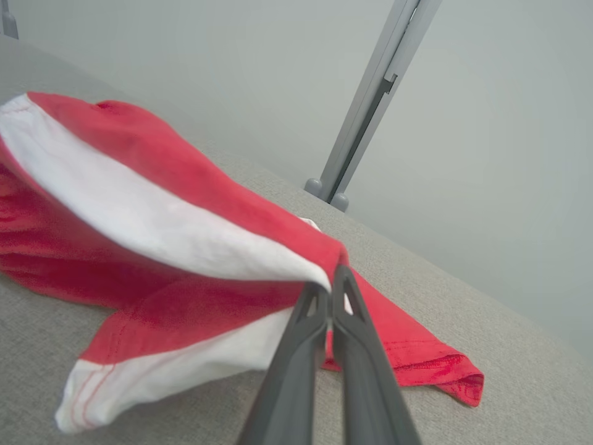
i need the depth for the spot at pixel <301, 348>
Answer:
About 0.069m.
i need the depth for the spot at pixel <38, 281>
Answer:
About 0.167m.
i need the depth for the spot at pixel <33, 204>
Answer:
About 0.140m.
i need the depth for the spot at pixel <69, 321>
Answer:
About 0.165m.
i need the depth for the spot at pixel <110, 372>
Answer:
About 0.119m.
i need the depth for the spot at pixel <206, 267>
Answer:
About 0.100m.
